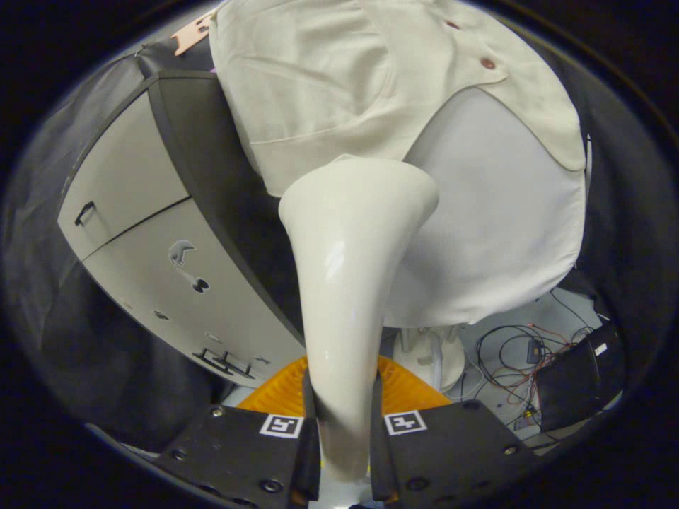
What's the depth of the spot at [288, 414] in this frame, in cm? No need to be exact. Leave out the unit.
7
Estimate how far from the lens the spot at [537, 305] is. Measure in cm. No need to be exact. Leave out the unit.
92
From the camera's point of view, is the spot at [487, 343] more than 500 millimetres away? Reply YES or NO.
YES
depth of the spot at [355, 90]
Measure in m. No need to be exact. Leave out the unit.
0.12
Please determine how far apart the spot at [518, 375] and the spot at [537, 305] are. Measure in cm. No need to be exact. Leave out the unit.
49
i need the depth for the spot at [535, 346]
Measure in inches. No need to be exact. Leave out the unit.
30
